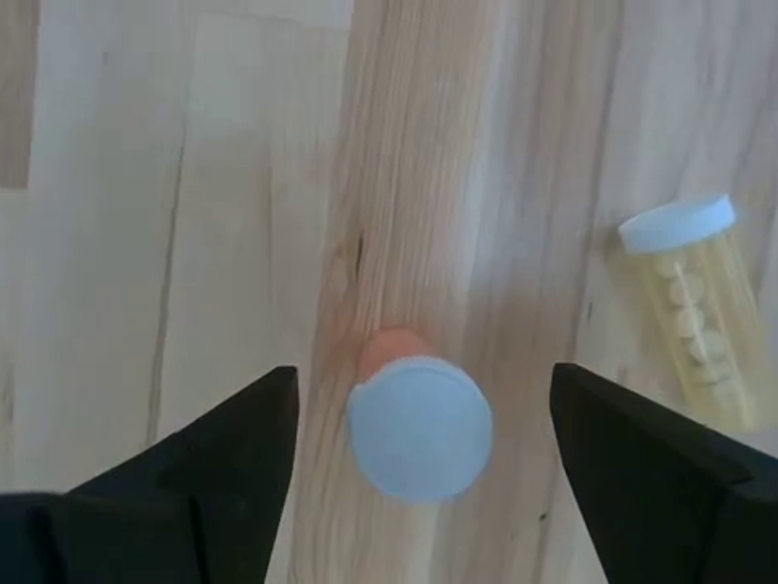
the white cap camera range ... 9.5 centimetres.
